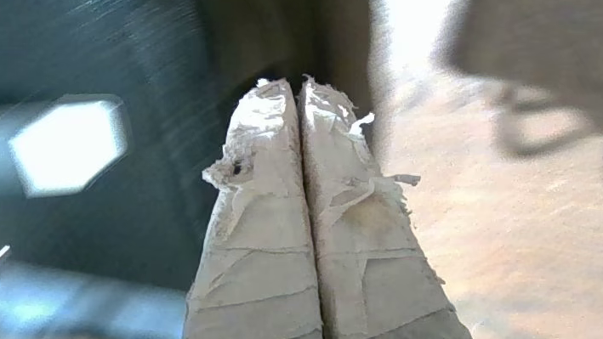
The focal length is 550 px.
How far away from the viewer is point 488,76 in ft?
1.011

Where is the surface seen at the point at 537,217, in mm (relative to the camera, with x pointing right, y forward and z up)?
(137, 339, -27)

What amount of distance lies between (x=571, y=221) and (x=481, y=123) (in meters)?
0.078

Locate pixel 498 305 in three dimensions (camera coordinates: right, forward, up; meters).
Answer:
(0.126, 0.374, -0.087)

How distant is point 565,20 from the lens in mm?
285

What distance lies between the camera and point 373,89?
1.076 feet

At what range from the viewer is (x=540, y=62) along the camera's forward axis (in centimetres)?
29.8

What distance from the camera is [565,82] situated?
0.299 m

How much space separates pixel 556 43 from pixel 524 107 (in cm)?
3.8

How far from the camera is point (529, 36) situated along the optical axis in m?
0.293

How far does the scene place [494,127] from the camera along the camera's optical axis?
32.1 centimetres

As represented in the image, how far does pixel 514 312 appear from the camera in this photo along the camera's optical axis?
0.373m

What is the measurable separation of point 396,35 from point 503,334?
0.214m

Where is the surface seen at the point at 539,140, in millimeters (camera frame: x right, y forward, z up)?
(131, 317, 17)

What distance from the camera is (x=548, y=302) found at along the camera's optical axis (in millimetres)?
363
